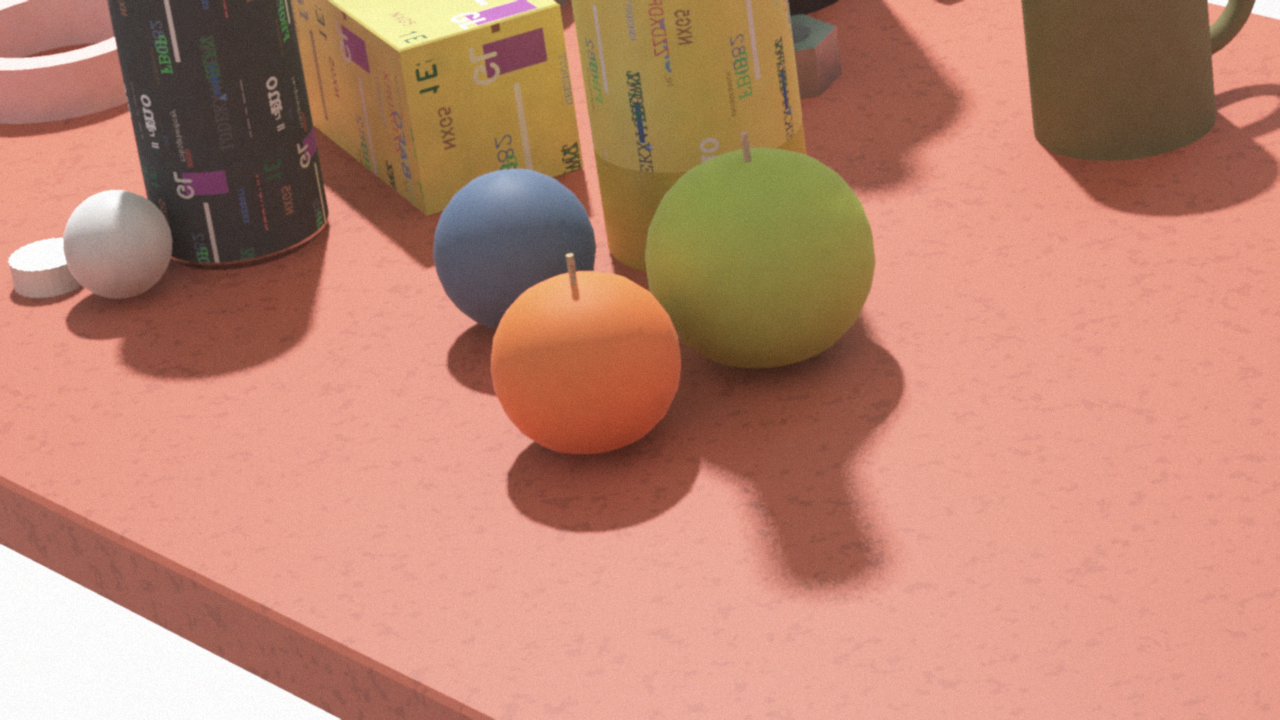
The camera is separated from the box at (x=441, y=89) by 4.8 feet.
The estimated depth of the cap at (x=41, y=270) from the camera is 4.8 feet.
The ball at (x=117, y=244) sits 4.7 feet from the camera.
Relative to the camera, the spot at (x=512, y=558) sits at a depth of 4.0 feet.
